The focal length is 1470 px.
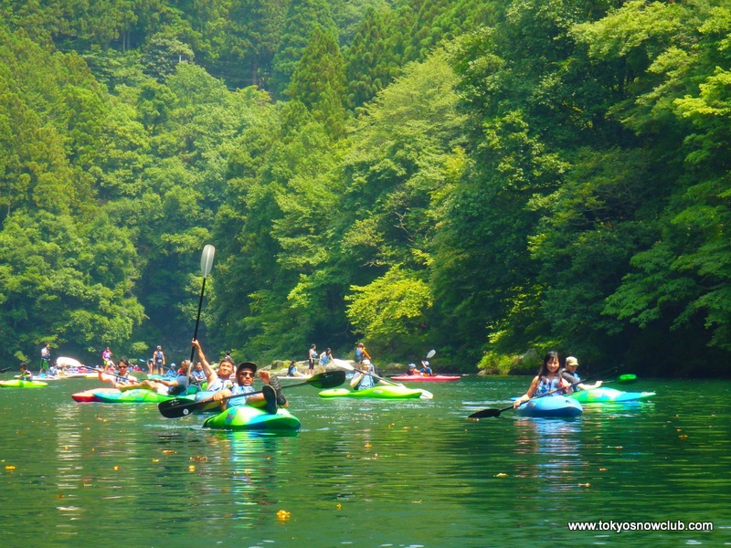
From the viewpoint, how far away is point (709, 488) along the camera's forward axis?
1396cm

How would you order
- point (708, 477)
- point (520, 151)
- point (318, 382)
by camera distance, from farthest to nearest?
1. point (520, 151)
2. point (318, 382)
3. point (708, 477)

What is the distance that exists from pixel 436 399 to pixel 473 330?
2446cm

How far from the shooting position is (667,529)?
11.6 metres

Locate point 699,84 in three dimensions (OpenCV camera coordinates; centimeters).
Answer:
(909, -516, 4000)

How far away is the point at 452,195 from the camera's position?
176 feet

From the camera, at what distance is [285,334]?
78.0 m

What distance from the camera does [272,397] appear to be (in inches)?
803

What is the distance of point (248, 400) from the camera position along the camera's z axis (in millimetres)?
21688

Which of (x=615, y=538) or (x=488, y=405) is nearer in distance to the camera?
(x=615, y=538)

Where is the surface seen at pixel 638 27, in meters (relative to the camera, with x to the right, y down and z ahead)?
(8.42, -7.60, 45.38)

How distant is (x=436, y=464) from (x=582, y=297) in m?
29.2

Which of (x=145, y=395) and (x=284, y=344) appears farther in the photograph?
(x=284, y=344)

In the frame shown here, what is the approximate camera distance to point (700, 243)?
4228cm

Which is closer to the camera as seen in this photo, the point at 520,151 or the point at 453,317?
the point at 520,151

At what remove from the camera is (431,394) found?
36.1 metres

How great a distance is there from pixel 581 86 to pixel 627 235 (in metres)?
6.71

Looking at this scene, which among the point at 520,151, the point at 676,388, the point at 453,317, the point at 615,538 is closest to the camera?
the point at 615,538

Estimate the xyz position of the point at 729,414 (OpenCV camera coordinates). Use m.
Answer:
(6.27, 2.41, 25.30)

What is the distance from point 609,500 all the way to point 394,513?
2031 mm

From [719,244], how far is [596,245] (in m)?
5.91

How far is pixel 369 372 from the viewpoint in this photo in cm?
3572

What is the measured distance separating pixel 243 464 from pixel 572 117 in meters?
35.8
